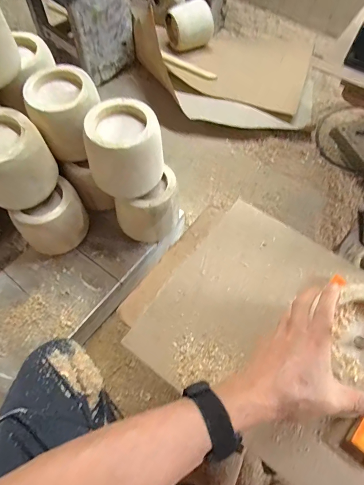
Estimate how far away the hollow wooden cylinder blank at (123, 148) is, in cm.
60.9
